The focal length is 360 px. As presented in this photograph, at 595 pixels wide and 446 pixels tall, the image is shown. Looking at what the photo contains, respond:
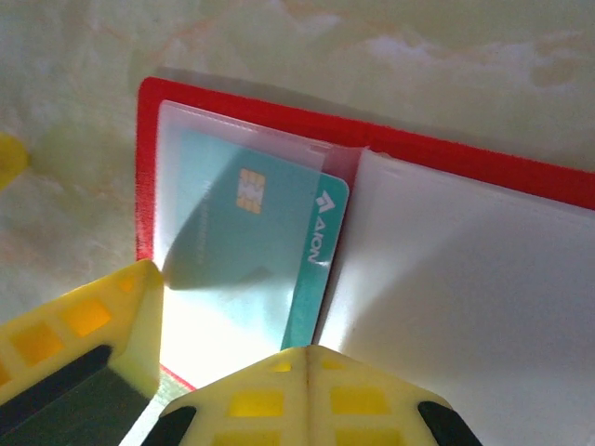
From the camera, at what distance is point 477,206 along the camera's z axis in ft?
0.25

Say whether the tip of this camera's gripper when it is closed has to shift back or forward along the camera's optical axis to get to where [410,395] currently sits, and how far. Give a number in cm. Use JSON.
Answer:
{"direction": "back", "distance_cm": 2.7}

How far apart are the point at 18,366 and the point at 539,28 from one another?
5.06 inches

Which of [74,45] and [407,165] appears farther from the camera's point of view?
[74,45]

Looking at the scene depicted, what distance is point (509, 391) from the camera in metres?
0.08

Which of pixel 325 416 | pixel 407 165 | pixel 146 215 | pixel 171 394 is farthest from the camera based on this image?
pixel 171 394

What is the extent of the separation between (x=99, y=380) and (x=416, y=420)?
72mm

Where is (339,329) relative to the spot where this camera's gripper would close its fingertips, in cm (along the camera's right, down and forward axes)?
(0.9, -0.7, 0.6)

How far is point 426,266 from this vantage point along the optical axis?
84mm

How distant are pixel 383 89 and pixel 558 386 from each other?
0.07 m

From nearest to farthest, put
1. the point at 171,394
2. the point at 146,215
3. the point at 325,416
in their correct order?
the point at 325,416 → the point at 146,215 → the point at 171,394

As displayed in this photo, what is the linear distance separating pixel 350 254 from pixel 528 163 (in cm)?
4.3

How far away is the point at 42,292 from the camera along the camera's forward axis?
0.18 metres

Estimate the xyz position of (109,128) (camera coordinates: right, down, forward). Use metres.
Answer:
(-0.070, -0.035, 0.131)

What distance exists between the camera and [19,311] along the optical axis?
0.650 feet

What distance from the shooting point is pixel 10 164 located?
0.15 metres

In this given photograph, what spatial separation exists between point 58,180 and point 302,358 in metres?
0.14

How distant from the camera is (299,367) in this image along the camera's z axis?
3.08 inches

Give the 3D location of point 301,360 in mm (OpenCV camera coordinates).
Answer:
(0, 31, 81)

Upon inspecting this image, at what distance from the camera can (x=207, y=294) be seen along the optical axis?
0.381 ft

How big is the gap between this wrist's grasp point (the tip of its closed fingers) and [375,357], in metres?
0.02

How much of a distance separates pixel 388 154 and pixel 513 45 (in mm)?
32

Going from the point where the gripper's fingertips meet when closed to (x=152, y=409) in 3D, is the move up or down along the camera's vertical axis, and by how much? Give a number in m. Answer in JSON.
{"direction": "down", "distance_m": 0.045}

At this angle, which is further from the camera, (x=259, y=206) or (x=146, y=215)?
(x=146, y=215)

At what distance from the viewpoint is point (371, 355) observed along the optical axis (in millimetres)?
97

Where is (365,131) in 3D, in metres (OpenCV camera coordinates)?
(0.015, -0.022, 0.085)

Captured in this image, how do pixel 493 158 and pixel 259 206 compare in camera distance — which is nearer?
pixel 493 158
